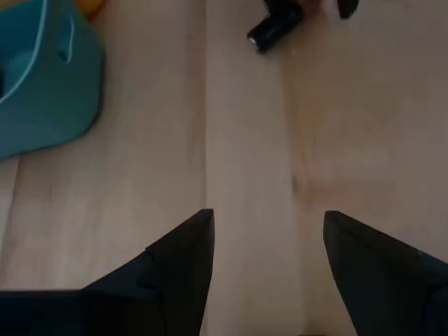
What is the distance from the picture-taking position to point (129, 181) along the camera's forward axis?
19.6cm

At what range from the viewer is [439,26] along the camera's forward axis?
0.17 metres

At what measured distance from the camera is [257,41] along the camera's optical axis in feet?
0.62

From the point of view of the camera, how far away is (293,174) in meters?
0.17

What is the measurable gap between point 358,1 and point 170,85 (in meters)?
0.13

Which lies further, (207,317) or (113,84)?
(113,84)

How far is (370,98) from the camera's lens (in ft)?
0.54

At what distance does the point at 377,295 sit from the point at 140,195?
14.6 cm

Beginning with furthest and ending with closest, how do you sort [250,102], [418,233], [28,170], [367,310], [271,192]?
[28,170]
[250,102]
[271,192]
[418,233]
[367,310]

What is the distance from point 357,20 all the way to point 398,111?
63 mm

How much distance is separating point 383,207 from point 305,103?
0.07 m

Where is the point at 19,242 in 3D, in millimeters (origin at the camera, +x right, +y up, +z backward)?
(-129, -47, -208)

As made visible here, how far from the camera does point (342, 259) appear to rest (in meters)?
0.09

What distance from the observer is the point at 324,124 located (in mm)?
169

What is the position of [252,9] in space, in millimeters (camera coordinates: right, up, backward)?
(19, 104, -210)

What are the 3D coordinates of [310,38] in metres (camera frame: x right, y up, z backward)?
(0.051, 0.077, -0.189)

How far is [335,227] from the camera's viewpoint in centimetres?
9.4

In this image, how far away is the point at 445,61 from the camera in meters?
0.16

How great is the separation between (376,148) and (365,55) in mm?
55

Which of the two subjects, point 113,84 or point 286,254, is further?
point 113,84

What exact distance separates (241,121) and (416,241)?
0.11 m

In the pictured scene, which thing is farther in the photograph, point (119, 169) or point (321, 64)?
point (119, 169)

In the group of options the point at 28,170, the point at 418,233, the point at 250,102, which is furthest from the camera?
the point at 28,170
